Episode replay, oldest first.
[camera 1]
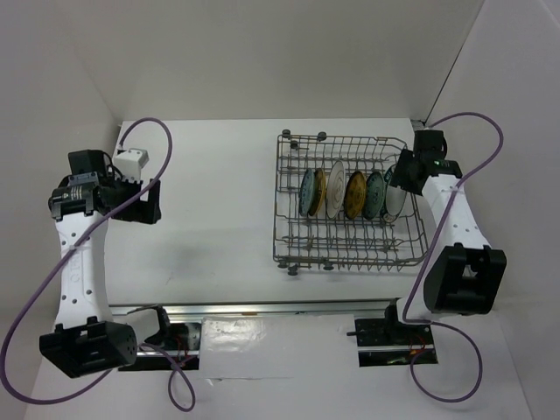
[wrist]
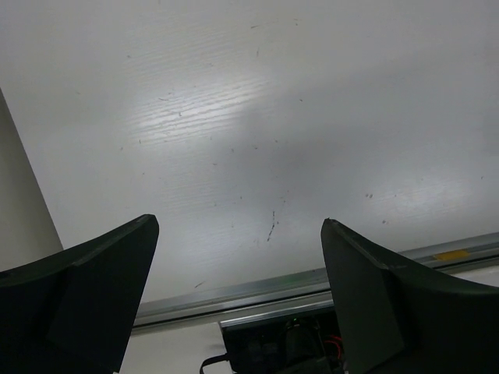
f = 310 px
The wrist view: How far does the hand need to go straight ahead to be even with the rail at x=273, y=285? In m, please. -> 0.076
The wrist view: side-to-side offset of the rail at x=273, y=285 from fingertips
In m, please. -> right: 0.036
